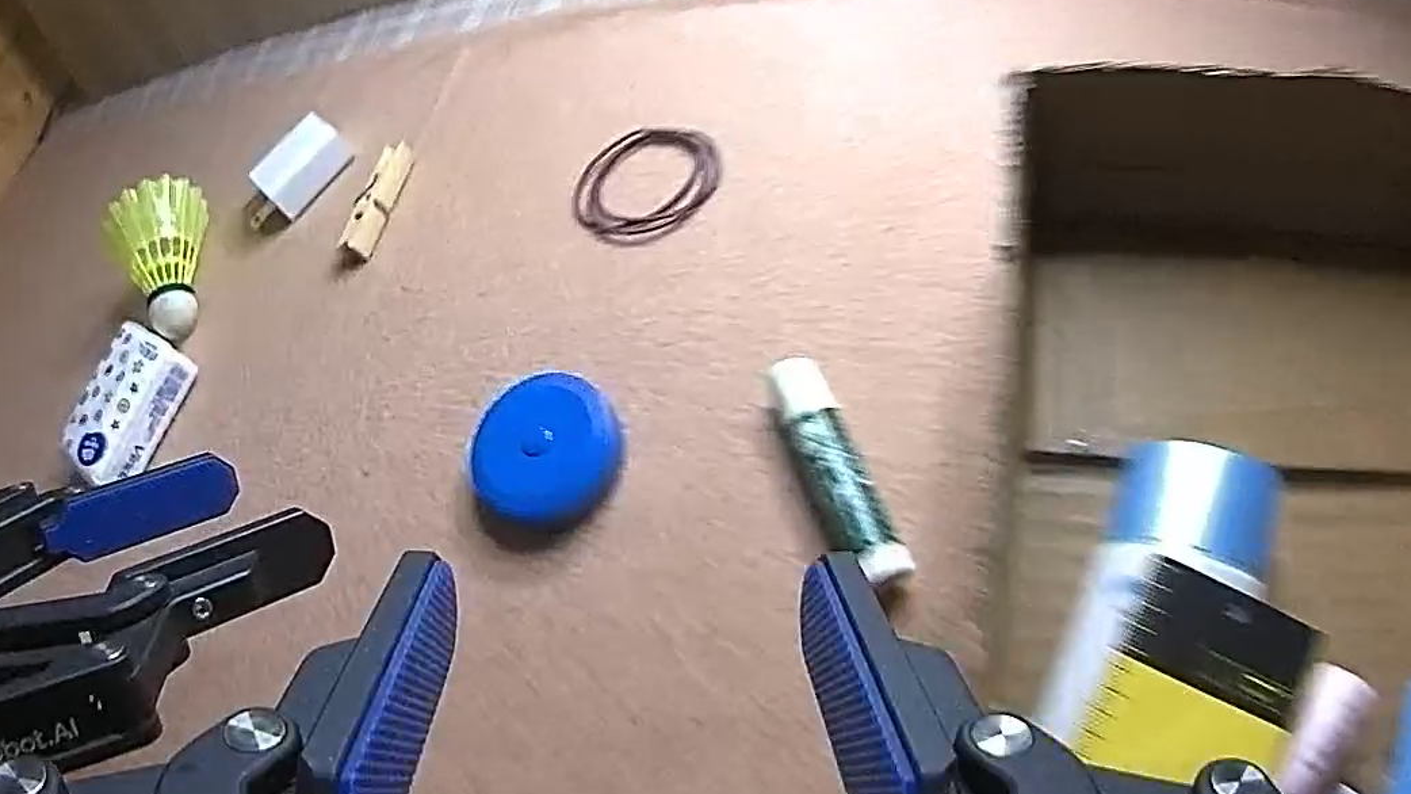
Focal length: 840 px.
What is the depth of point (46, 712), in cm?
11.0
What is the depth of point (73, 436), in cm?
33.8
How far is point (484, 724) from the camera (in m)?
0.232
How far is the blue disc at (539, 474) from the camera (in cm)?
26.6
